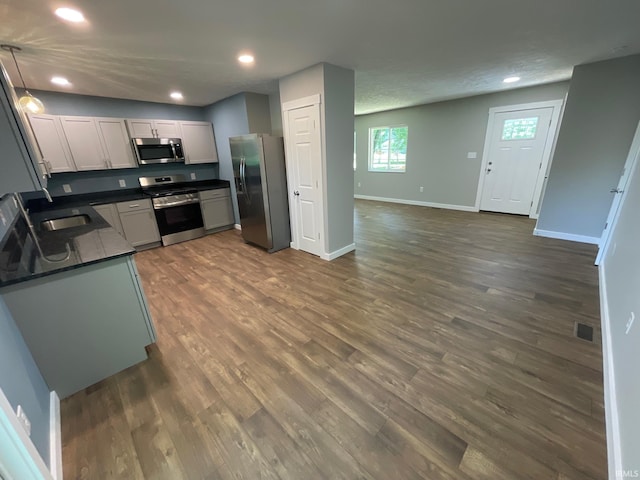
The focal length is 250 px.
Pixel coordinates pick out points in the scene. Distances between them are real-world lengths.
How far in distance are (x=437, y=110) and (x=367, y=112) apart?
1.77 meters

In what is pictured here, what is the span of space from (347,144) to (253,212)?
5.88 feet

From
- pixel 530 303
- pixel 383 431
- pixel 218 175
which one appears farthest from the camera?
pixel 218 175

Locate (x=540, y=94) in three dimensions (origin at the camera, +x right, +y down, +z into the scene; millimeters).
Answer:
(4070, -2685, 4676)

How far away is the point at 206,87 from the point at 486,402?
15.6 ft

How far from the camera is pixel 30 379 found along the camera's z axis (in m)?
1.36

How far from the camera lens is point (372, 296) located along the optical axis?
2.73 metres

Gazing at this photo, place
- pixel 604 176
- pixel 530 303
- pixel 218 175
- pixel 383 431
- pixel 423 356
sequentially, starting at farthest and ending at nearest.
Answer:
pixel 218 175 → pixel 604 176 → pixel 530 303 → pixel 423 356 → pixel 383 431

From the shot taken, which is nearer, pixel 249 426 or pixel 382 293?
pixel 249 426

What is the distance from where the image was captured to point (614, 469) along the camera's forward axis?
1166 millimetres

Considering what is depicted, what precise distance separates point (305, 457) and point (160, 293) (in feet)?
8.08

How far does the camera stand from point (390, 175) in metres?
7.14

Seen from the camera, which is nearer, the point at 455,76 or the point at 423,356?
the point at 423,356

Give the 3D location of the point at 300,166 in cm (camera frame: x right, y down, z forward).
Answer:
(-28, -105, 363)

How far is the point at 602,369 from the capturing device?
68.9 inches

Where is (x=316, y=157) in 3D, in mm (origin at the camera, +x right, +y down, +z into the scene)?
(-46, -1090, 3348)

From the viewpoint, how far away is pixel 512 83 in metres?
4.35

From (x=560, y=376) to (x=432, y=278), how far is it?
1439 mm

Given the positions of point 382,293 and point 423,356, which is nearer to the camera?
point 423,356

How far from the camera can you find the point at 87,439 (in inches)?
56.0

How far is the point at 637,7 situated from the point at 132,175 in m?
6.35

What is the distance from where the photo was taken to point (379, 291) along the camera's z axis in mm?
2816

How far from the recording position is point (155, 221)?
4.35m
